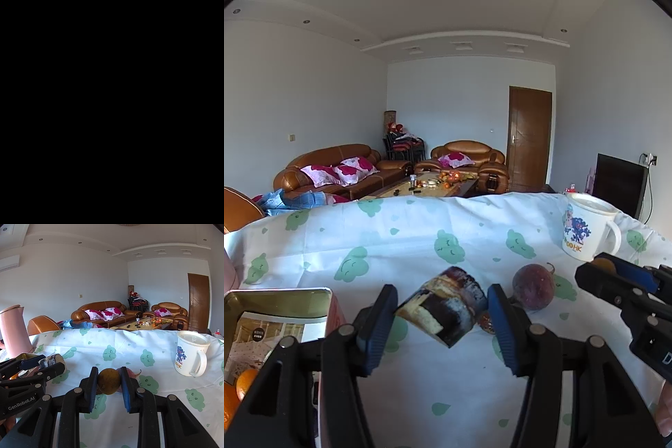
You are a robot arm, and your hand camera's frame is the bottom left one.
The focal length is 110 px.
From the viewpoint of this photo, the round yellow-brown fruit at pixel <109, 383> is 10 centimeters away.
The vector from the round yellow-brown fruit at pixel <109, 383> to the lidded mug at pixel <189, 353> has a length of 20 centimeters.
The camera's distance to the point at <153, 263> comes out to 332 centimeters.
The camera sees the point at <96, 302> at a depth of 306 centimeters.
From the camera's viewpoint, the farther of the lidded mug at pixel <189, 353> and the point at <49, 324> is the point at <49, 324>.
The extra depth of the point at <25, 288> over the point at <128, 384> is 153 centimeters.
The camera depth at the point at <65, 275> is 230 centimeters.
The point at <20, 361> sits 13 centimeters from the camera.
